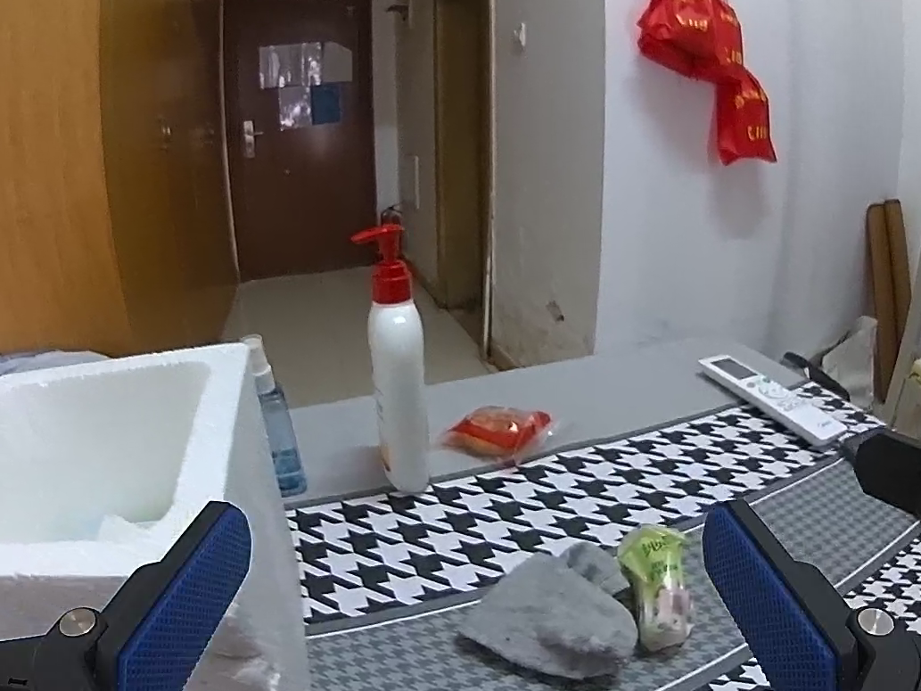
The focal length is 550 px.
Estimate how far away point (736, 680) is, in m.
0.234
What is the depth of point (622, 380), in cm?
57.5
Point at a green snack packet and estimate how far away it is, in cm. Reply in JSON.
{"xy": [659, 584], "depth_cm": 26.9}
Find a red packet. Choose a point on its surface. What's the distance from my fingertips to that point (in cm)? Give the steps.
Where the fingertips would meet: at (474, 486), depth ≈ 13.1 cm
Red packet: at (497, 427), depth ≈ 45.3 cm
Forward = object depth - fingertip depth = 45.3 - 13.1 = 32.2 cm
Right of the fingertips ≈ 1.8 cm
Down from the fingertips ≈ 3.5 cm
Straight-line distance = √(forward² + right² + down²) = √(32.2² + 1.8² + 3.5²) = 32.4 cm
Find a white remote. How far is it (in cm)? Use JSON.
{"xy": [775, 396], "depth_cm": 49.0}
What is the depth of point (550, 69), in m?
1.516
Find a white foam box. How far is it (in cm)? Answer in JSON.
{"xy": [53, 482], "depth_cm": 24.5}
